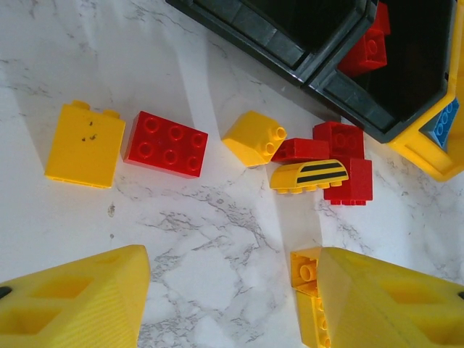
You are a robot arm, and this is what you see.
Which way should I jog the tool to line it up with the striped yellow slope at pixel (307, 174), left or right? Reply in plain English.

To reach the striped yellow slope at pixel (307, 174), the hand has to go right.

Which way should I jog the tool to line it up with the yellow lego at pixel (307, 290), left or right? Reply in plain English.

To reach the yellow lego at pixel (307, 290), the hand has to go right.

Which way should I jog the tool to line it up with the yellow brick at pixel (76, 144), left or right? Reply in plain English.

To reach the yellow brick at pixel (76, 144), the hand has to go left.

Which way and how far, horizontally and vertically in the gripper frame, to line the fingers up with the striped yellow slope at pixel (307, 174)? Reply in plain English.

The in-plane displacement from the gripper axis to the striped yellow slope at pixel (307, 174) amounts to 58mm to the right and 39mm down.

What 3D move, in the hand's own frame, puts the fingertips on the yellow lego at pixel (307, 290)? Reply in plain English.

The hand-frame displacement from the fingertips to the yellow lego at pixel (307, 290) is 61mm to the right, 128mm down and 89mm forward.

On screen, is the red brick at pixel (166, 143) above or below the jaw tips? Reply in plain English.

The red brick at pixel (166, 143) appears above the jaw tips in the image.

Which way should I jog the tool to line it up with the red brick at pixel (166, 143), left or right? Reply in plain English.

To reach the red brick at pixel (166, 143), the hand has to go left.

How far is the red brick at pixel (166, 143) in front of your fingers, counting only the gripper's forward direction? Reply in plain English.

The approach depth from the fingertips to the red brick at pixel (166, 143) is about 97mm.

